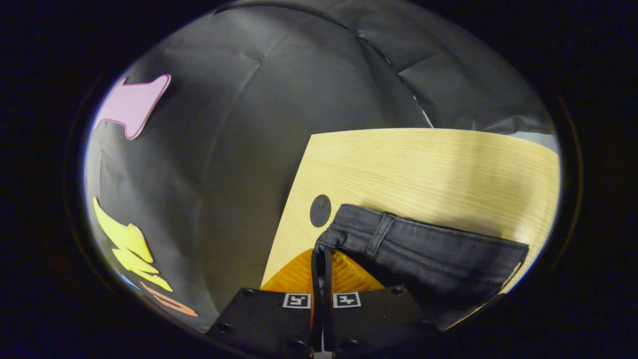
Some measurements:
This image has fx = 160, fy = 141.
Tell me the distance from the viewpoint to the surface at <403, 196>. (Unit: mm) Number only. 136
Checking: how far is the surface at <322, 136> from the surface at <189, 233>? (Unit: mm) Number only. 364
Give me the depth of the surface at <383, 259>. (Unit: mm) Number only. 114
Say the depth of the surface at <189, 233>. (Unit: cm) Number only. 23.4
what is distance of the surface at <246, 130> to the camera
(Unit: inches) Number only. 11.0
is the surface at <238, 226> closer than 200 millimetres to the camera no
